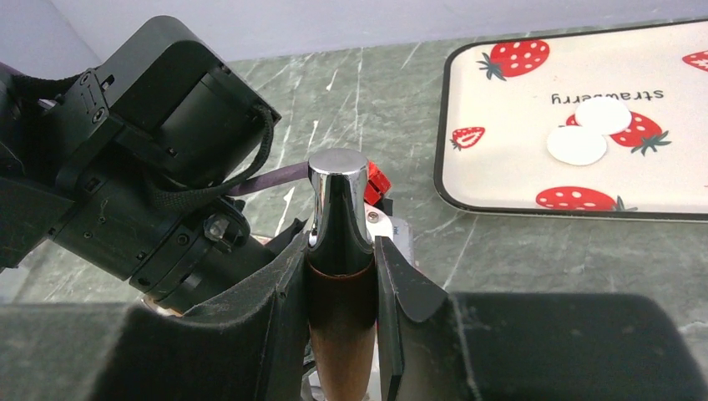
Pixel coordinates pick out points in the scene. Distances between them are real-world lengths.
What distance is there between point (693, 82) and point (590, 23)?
15.2 cm

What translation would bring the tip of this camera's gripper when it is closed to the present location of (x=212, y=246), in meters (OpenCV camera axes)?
(-0.070, 0.006, 0.037)

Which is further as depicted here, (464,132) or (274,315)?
(464,132)

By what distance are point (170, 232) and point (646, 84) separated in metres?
0.484

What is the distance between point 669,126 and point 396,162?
0.909ft

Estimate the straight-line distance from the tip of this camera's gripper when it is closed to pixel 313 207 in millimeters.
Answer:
275

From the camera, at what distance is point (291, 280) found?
0.100 m

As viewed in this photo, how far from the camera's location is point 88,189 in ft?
0.517

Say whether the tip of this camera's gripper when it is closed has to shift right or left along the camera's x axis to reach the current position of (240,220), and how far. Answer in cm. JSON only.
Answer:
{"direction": "left", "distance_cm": 6.0}

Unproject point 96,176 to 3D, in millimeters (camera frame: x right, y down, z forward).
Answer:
(-117, -10, 159)

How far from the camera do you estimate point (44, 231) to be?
0.138 metres

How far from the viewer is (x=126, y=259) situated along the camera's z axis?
0.558ft

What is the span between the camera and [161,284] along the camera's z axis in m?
0.179

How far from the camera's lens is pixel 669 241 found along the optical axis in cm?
30.4

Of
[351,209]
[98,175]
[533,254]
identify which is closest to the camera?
[351,209]

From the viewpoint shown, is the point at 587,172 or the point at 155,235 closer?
the point at 155,235

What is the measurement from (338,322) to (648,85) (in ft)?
1.486

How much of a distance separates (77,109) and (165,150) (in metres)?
0.038

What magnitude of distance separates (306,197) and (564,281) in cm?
27.8

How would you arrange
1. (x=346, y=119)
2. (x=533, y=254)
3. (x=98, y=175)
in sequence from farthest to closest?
(x=346, y=119) > (x=533, y=254) > (x=98, y=175)

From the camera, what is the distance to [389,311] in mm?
80

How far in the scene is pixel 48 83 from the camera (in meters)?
0.170

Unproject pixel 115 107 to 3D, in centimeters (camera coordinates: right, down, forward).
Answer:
(-9.8, -3.7, 14.3)

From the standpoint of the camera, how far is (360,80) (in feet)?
1.730

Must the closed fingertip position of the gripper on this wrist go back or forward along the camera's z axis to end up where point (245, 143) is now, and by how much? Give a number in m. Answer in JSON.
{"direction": "forward", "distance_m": 0.027}

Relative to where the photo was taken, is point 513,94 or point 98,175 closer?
point 98,175

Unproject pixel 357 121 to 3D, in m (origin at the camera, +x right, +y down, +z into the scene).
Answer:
(-0.004, -0.102, 0.481)
